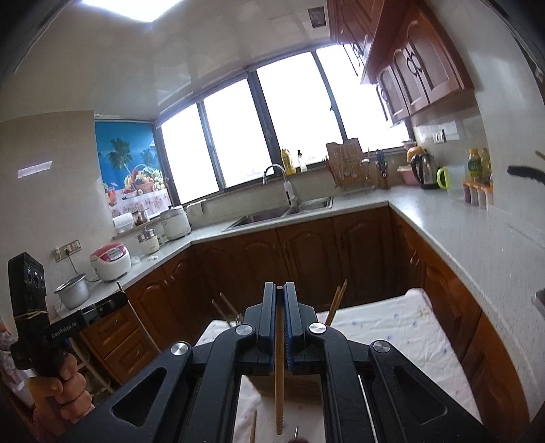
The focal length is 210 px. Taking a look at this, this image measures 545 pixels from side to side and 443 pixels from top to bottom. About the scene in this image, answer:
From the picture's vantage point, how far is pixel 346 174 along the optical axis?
1439 mm

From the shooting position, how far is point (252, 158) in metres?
1.965

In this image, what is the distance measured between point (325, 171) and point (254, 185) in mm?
639

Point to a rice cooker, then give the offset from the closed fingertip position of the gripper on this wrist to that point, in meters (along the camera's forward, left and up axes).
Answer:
(111, 261), offset (0.857, 1.014, -0.131)

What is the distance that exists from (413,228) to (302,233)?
2.319ft

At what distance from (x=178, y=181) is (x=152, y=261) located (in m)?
1.342

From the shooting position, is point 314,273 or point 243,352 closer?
point 243,352

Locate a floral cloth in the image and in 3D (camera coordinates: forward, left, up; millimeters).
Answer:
(409,334), at (349, -287, -217)

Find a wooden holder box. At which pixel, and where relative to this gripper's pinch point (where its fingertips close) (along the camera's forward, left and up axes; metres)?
(290, 387), offset (0.151, -0.021, -0.218)

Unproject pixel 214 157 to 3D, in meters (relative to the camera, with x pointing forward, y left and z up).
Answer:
(2.043, 0.657, 0.802)

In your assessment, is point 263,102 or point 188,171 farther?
point 188,171

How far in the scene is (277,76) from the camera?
5.312 feet

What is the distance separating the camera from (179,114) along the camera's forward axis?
1975mm

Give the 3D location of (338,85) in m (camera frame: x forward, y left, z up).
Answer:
(1.514, -0.565, 1.366)

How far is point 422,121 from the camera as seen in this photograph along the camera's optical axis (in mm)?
1089

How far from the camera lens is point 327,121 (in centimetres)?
166.4

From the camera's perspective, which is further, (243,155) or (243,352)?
(243,155)

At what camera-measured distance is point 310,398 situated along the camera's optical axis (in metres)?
0.276

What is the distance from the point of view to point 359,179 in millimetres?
1421

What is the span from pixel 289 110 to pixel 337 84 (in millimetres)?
529
